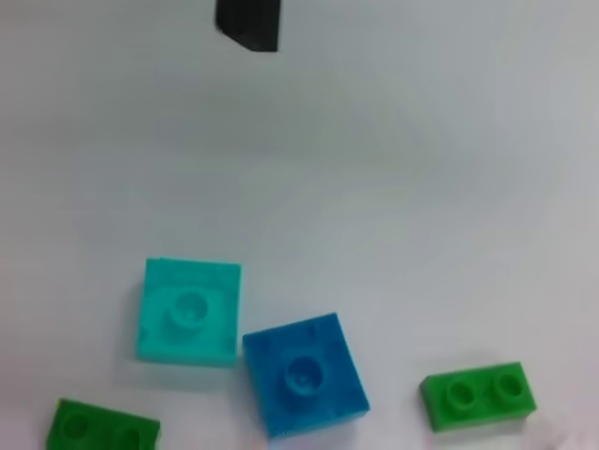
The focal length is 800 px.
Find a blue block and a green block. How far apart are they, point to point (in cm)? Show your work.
Blue block: pixel (309, 390), depth ≈ 24.3 cm
Green block: pixel (467, 398), depth ≈ 24.7 cm
Gap in the image plane ≈ 4.9 cm
Depth gap = 24.7 - 24.3 = 0.4 cm
Total distance = sqrt(gap in the image plane^2 + depth gap^2) = sqrt(4.9^2 + 0.4^2) = 4.9 cm
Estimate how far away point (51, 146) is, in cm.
29.6
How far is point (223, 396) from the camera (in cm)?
25.0
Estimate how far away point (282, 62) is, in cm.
32.3
